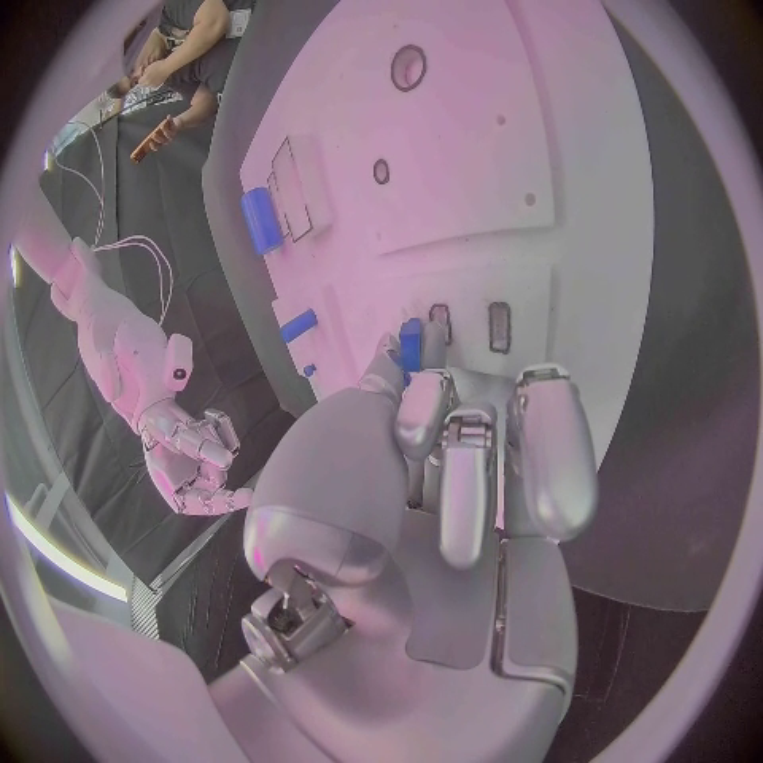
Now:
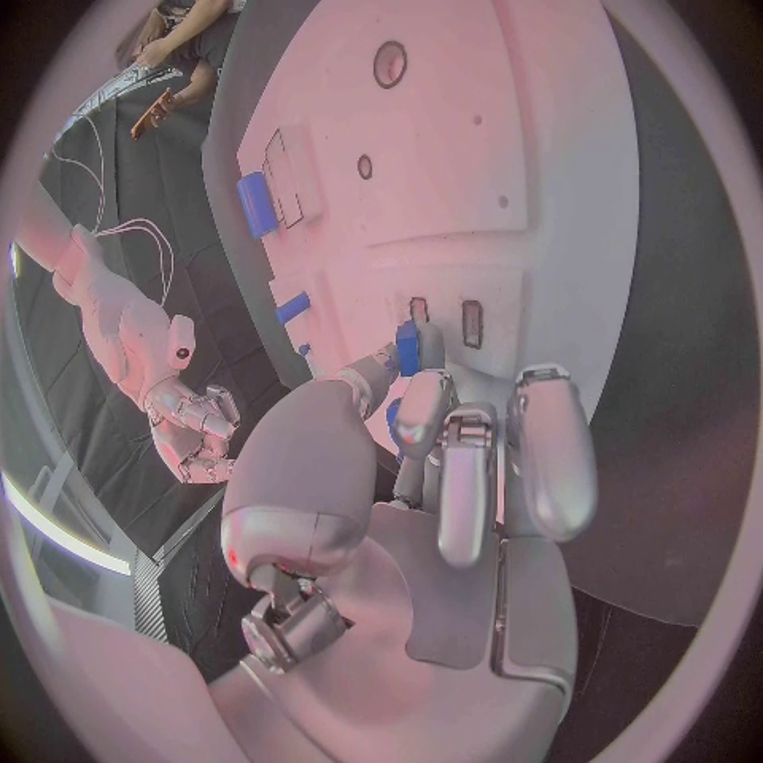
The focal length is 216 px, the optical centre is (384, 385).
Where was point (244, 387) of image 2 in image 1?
[243, 413]
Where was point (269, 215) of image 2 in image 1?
[273, 231]
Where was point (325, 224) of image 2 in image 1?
[334, 236]
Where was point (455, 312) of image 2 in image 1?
[480, 316]
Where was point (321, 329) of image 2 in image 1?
[328, 348]
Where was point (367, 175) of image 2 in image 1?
[384, 180]
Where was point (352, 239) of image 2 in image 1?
[364, 249]
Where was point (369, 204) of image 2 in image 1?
[385, 209]
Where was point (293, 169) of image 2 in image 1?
[302, 177]
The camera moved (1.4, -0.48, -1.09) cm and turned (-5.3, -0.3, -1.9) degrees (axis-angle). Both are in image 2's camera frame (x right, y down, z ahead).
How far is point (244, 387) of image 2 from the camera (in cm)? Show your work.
Match in image 1: (243, 413)
Lens distortion: too large to triangulate
Depth by eye ≈ 109.5 cm
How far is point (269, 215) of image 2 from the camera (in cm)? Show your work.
Match in image 1: (273, 231)
Lens distortion: too large to triangulate
Depth by eye ≈ 19.7 cm
